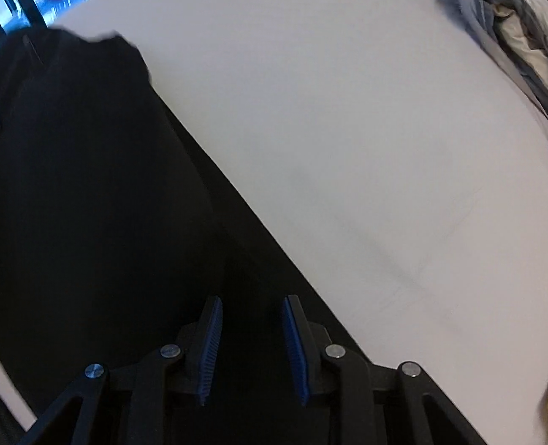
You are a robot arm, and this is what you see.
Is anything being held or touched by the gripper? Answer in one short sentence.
The gripper's jaws are open over dark fabric, and it isn't clearly gripping anything.
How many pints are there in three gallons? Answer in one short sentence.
There are 24 pints in three gallons.
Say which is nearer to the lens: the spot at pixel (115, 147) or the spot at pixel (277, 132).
The spot at pixel (115, 147) is nearer.
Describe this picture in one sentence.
An open two-fingered gripper points at a large piece of black cloth lying on a white surface, with some bunched greyish fabric in the top right corner.
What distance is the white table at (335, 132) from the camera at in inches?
The camera is 8.0 in from the white table at (335, 132).
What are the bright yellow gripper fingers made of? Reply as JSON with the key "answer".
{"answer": "The gripper fingers are black, not bright yellow, and the photo doesn't show for certain what they're made of."}
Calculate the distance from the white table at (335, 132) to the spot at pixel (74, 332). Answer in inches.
Looks like 9.2 in.
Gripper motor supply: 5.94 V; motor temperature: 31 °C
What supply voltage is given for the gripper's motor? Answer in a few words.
5.94 V
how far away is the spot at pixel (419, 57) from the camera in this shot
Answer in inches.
Close to 10.8 in.
